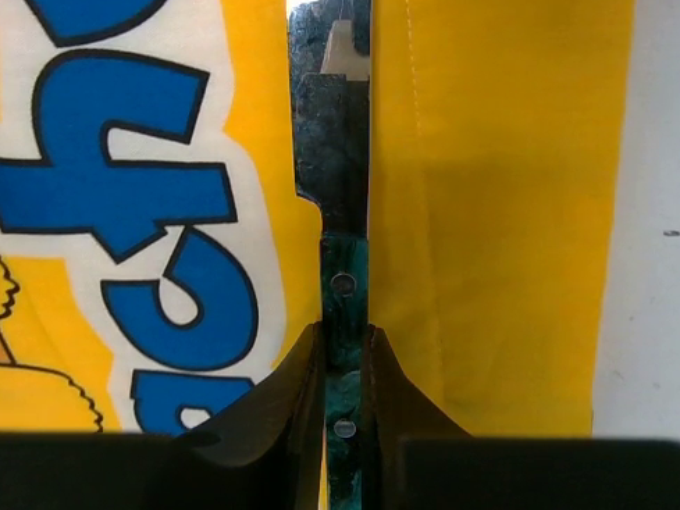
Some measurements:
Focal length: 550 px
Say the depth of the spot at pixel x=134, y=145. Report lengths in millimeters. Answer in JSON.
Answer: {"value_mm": 139}
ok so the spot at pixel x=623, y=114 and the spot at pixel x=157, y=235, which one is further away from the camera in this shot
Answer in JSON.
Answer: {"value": "spot at pixel x=157, y=235"}
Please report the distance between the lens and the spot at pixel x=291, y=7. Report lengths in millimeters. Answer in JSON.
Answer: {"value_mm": 118}
